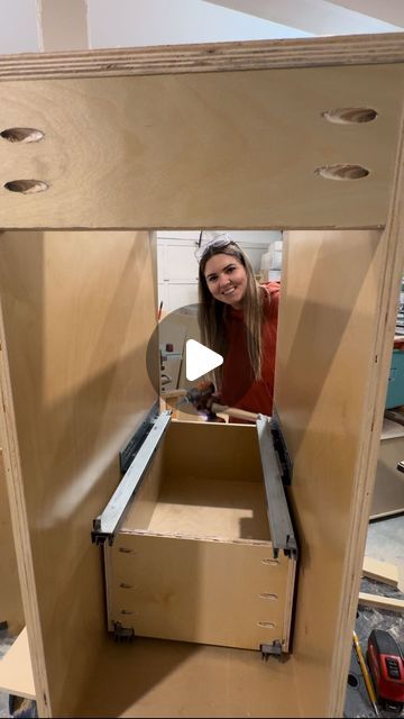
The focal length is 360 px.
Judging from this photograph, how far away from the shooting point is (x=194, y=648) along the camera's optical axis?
0.73 metres

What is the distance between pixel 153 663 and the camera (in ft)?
2.24

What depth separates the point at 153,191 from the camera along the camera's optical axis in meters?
0.39

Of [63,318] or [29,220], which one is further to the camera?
[63,318]

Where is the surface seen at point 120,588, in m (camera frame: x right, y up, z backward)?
(-0.17, -0.47, -0.74)

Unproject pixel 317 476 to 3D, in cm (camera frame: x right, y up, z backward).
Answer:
(20, -21, -63)

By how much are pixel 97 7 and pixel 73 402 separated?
148cm

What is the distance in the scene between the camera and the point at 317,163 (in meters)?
0.37

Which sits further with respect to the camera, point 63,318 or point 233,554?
point 233,554

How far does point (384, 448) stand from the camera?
5.14 feet

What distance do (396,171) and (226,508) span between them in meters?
0.92

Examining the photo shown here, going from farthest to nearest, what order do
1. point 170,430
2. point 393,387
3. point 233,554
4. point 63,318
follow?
point 393,387, point 170,430, point 233,554, point 63,318

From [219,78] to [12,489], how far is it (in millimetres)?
531

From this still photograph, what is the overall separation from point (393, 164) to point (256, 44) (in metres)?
0.18

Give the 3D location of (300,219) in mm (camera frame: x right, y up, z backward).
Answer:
(105, 149, -383)

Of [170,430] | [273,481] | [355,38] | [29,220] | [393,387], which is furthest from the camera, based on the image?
[393,387]

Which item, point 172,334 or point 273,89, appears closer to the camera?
point 273,89

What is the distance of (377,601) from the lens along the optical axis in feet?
3.25

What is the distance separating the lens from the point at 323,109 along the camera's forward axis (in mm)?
360

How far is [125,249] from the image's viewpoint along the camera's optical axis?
0.91 meters

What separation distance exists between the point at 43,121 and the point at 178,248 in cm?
238

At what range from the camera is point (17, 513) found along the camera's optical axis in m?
0.47

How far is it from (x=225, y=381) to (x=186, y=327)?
0.27 m
